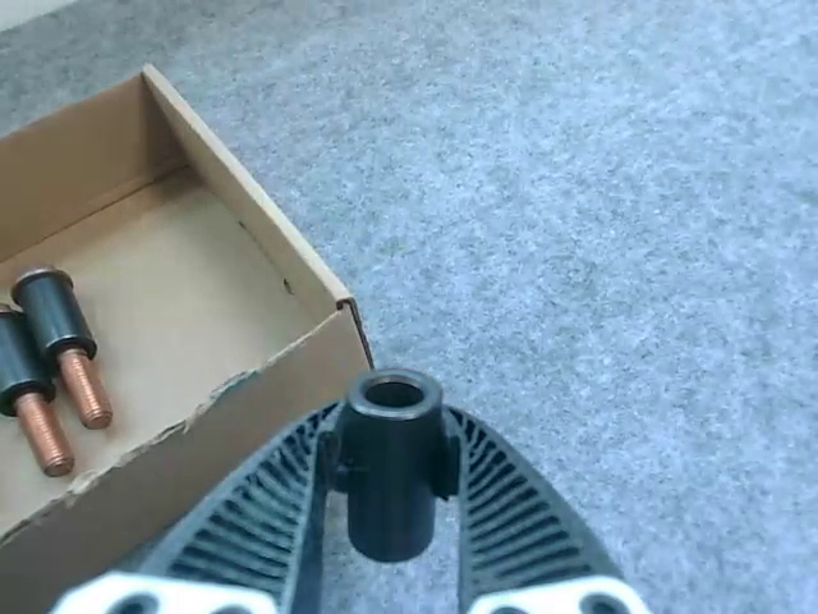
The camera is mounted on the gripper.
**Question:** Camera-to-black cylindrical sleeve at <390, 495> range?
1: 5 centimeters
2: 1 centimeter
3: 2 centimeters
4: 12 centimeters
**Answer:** 4: 12 centimeters

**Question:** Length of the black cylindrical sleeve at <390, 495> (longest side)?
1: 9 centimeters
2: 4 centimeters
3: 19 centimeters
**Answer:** 2: 4 centimeters

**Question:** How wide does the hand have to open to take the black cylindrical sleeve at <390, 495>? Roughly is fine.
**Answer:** 2 centimeters

